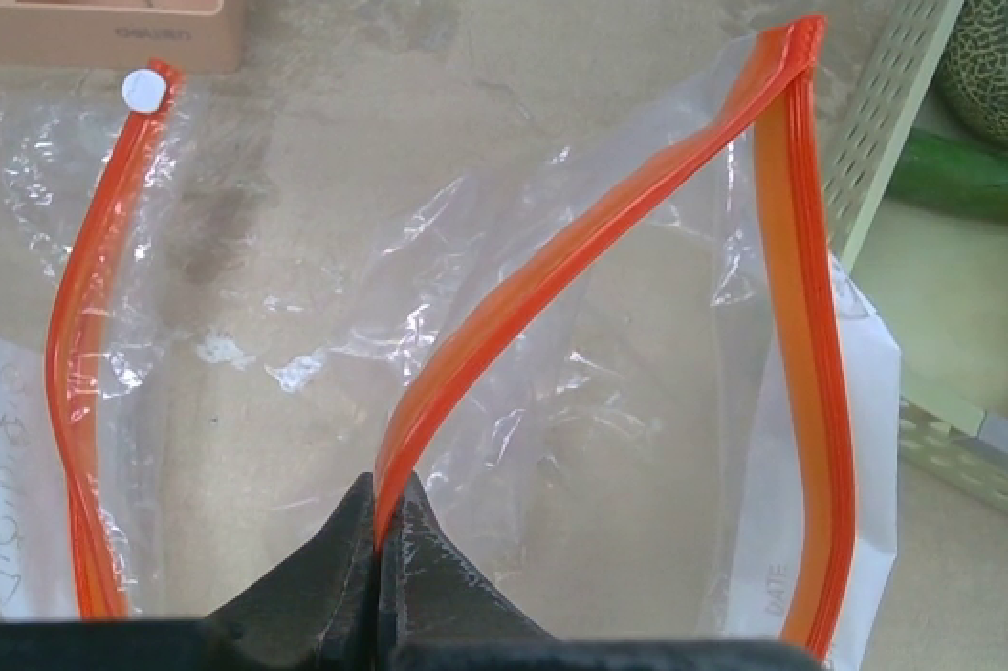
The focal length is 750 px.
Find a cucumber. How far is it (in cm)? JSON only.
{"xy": [943, 174], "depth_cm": 32.6}
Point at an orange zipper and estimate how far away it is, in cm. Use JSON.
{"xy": [77, 325], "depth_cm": 30.8}
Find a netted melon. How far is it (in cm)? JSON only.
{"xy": [986, 64], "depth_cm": 30.3}
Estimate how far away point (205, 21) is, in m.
0.307
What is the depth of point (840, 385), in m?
0.147
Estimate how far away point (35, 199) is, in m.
0.323
